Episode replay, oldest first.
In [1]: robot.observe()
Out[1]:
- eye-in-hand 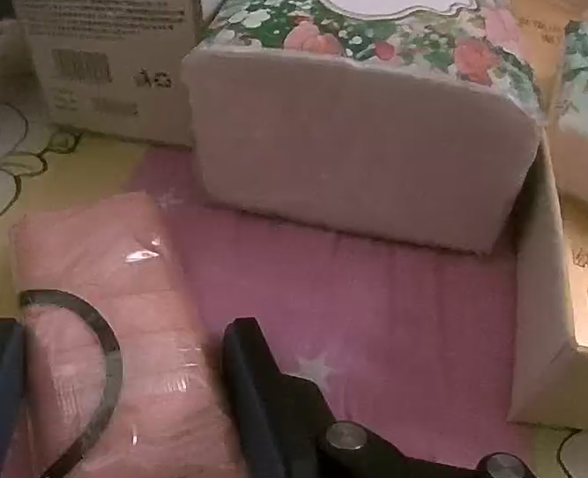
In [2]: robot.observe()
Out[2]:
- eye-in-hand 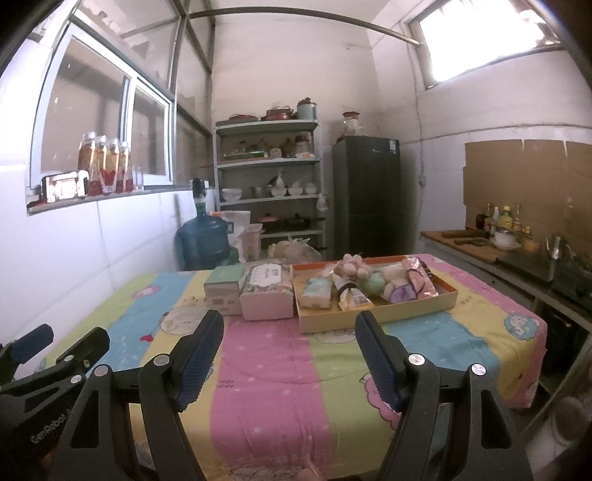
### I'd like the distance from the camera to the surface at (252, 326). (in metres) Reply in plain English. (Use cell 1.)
The surface at (252, 326) appears at a camera distance of 0.113 m.

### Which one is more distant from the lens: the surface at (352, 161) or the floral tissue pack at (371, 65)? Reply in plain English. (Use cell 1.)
Of the surface at (352, 161) and the floral tissue pack at (371, 65), the one with the larger depth is the surface at (352, 161).

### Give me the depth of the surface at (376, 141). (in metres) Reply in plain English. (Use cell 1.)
The surface at (376, 141) appears at a camera distance of 0.125 m.

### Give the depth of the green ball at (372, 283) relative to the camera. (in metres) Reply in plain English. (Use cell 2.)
The green ball at (372, 283) appears at a camera distance of 0.404 m.

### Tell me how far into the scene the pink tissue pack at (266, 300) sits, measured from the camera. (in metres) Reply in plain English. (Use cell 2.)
The estimated depth of the pink tissue pack at (266, 300) from the camera is 0.363 m.

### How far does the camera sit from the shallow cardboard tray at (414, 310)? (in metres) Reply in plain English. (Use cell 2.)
The shallow cardboard tray at (414, 310) sits 0.335 m from the camera.

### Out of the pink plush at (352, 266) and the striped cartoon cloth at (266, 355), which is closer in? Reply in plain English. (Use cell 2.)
Of the pink plush at (352, 266) and the striped cartoon cloth at (266, 355), the shallower in depth is the striped cartoon cloth.

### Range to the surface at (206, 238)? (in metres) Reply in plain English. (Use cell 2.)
The distance between the lens and the surface at (206, 238) is 1.090 m.

